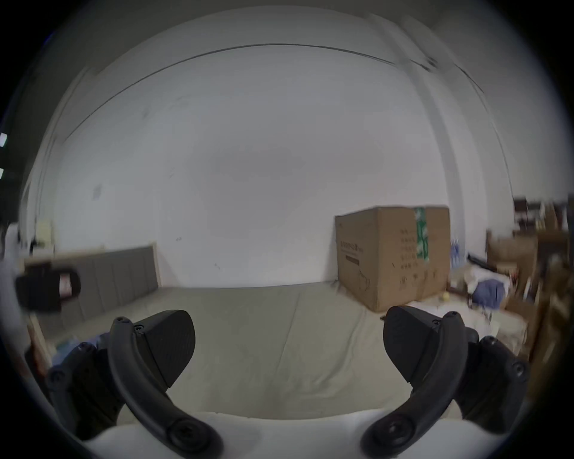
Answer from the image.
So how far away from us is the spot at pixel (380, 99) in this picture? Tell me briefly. 4.2 feet, roughly.
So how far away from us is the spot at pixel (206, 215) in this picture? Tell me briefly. 4.0 feet, roughly.
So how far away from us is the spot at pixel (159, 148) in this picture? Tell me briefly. 4.0 feet, roughly.
